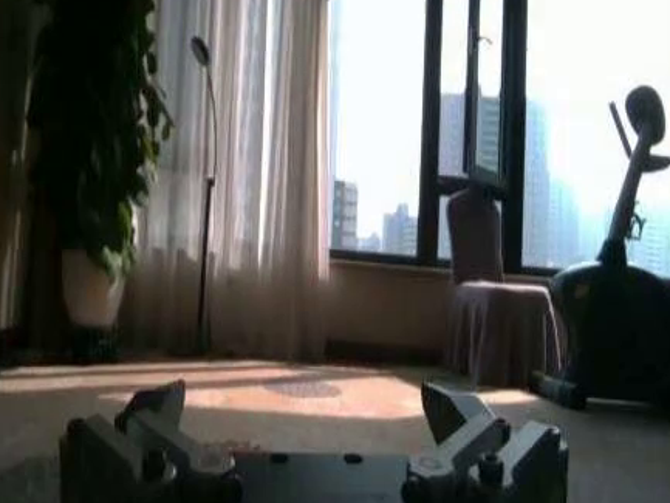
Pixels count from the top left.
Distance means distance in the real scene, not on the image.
- Measure the straight-line distance from point (x=300, y=404) to point (x=488, y=370).
- 129 cm.
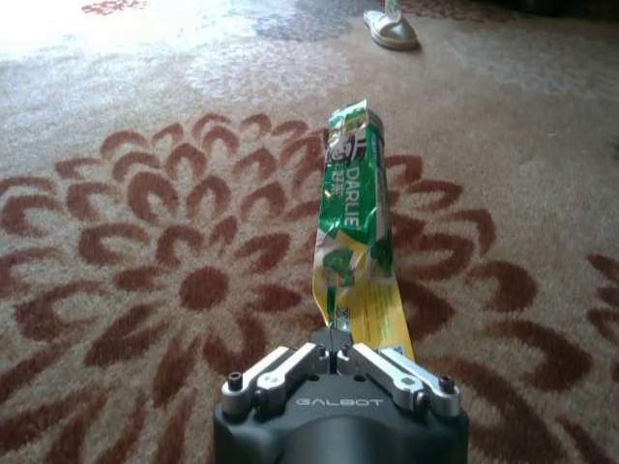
- Measure the straight-line distance from point (x=464, y=206) to point (x=394, y=244).
- 10 cm.
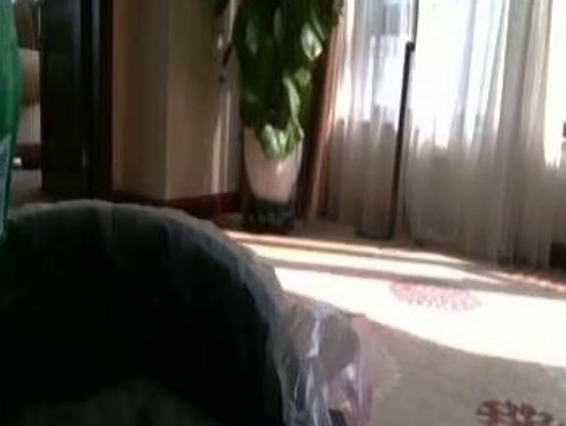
- Measure the straight-line distance from point (x=552, y=81) to point (x=471, y=7).
- 50 cm.
